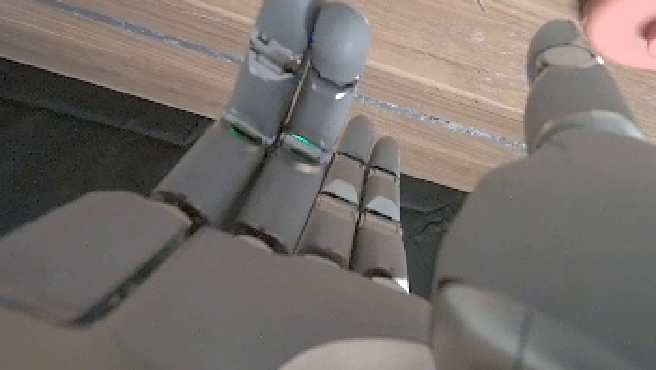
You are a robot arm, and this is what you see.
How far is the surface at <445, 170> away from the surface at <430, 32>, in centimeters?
34.2 cm
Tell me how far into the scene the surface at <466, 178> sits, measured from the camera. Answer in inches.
23.8 in
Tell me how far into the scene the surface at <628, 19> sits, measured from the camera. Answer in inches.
7.3 in
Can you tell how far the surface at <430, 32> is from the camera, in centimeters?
27.4 cm
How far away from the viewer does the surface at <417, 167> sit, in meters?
0.609 m
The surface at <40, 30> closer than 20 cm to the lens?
No
